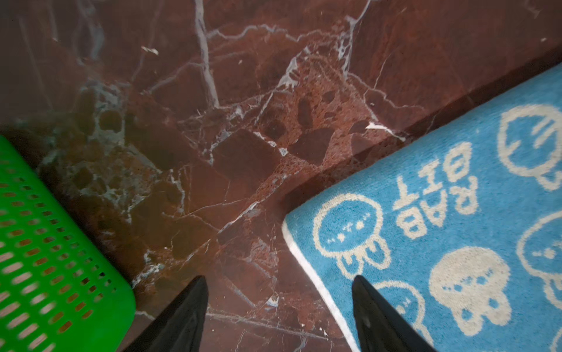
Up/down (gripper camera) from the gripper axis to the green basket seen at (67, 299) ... Down.
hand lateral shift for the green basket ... Left: 13.7 centimeters.
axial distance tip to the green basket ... 2.1 centimeters.
